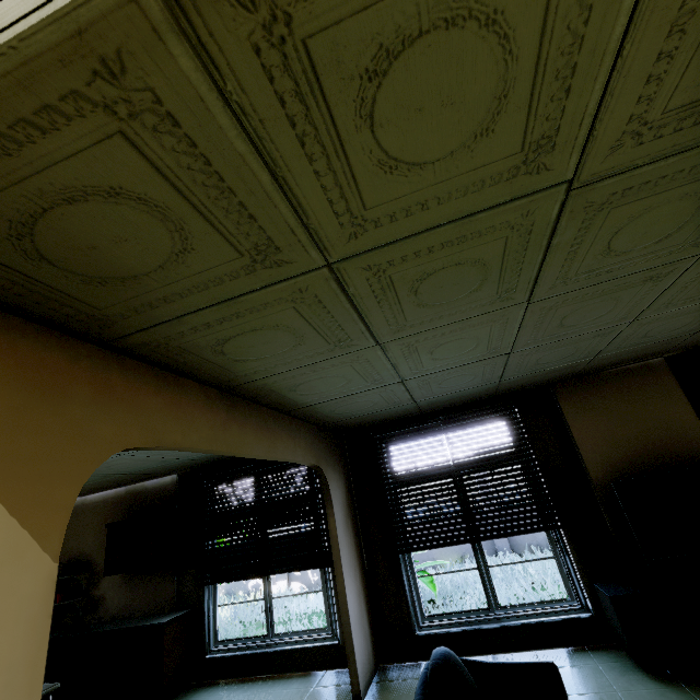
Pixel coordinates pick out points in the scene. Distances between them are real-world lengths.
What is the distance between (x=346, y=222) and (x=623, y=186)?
1146 mm

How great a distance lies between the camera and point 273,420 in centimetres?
340

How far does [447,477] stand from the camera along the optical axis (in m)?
4.66

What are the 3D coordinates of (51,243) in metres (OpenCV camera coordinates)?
(-1.00, -0.36, 1.17)

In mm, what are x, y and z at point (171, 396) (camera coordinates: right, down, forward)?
(-1119, 291, 2189)

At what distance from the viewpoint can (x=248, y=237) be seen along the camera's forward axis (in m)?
1.31

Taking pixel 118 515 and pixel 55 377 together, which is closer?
pixel 55 377

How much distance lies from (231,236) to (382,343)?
139 cm

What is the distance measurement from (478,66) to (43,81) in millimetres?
1030

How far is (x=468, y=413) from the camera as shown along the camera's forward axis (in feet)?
15.8

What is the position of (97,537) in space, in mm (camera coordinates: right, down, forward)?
(-4313, 3209, 5988)

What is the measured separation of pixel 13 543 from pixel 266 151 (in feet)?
5.28

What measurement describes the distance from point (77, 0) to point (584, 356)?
14.3 ft

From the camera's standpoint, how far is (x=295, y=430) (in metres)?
3.82

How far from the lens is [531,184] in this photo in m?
1.32

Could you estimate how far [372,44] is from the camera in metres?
0.82

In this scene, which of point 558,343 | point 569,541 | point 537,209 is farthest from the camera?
point 569,541

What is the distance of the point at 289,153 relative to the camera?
1.03 m

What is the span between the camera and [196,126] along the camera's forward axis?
0.92 metres

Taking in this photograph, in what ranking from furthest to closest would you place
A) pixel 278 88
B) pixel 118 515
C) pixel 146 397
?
pixel 118 515 → pixel 146 397 → pixel 278 88

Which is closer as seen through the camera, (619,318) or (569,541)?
(619,318)

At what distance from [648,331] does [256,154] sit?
3894mm

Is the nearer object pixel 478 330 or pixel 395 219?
pixel 395 219
